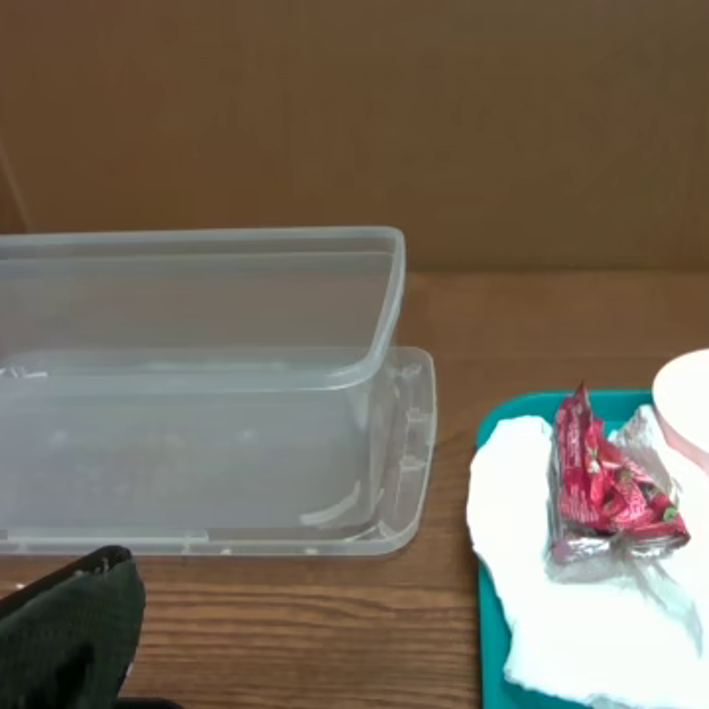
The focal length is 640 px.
> Should you shift left or right to be lined up with the white napkin at [635, 639]? Tell me briefly.
Pretty sure it's right.
> Quick sanity check: is the red snack wrapper at [613, 513] closer than 100 mm to the end effector tips? True or false?
false
> For the gripper to line up with the white napkin at [635, 639], what vertical move in the gripper's own frame is needed? Tell me briefly.
Jog 142 mm down.
